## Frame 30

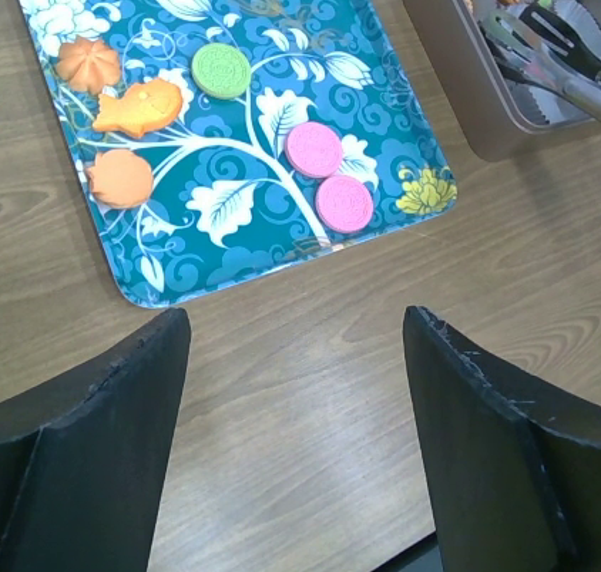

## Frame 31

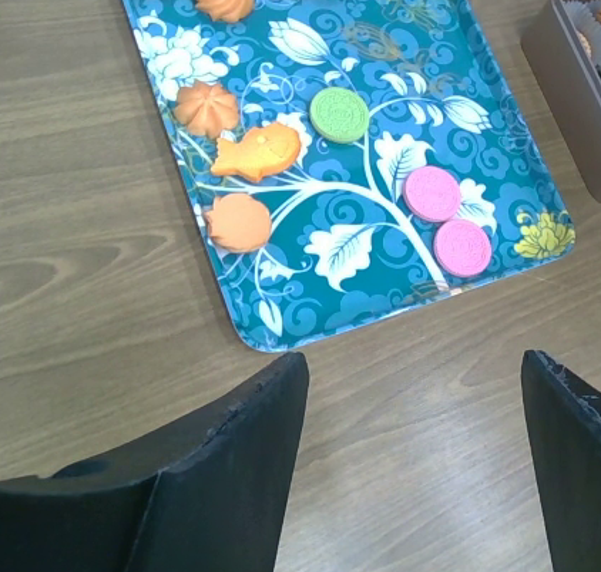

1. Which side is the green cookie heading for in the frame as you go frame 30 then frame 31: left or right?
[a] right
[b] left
[a] right
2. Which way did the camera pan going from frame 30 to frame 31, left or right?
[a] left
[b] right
[a] left
